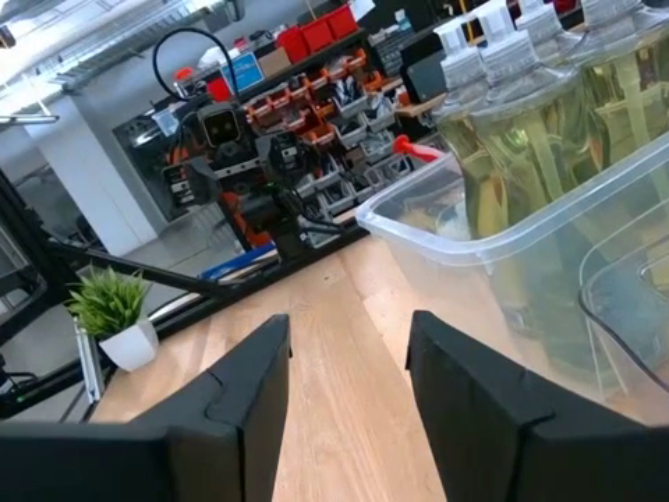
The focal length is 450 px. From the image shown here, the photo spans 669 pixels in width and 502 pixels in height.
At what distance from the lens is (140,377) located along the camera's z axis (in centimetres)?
66.3

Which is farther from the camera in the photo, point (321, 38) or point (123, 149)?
point (123, 149)

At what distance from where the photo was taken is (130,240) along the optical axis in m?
5.180

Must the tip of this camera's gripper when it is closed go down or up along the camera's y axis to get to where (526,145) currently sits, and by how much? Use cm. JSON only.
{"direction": "up", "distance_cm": 7.9}

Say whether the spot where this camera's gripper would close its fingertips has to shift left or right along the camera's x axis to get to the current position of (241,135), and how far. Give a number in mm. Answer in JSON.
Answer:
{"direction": "left", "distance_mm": 126}

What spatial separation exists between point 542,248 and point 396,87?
2.380 m

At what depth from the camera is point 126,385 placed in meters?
0.660

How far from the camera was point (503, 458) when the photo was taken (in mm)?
65

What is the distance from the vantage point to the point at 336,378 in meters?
0.446

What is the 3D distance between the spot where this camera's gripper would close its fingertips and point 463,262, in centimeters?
14.2

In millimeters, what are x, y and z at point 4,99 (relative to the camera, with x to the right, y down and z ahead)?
(-3401, -1563, 4352)

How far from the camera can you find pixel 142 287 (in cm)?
69.7

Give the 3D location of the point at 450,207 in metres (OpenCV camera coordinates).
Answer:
(0.101, -0.039, 0.404)

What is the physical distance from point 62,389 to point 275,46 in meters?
1.894

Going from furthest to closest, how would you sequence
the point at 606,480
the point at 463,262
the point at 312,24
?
the point at 312,24 > the point at 463,262 > the point at 606,480

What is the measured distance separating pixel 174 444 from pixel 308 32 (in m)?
2.392

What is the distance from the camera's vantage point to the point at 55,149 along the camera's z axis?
479.5 centimetres

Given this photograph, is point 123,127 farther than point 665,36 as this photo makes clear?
Yes

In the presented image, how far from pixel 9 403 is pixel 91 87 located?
4.998 metres

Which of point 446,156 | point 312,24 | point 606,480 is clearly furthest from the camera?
point 312,24

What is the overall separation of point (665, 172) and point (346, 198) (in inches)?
84.72

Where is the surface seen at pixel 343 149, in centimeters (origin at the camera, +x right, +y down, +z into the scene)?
(4.2, -52.4, 234.3)

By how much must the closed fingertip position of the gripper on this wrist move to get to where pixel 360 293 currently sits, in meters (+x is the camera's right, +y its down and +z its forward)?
(0.030, 0.036, 0.482)

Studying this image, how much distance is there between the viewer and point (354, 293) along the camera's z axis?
598mm

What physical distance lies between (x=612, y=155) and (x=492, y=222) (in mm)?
84

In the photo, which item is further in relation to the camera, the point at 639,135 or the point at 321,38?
the point at 321,38

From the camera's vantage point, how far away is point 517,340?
11.08 inches
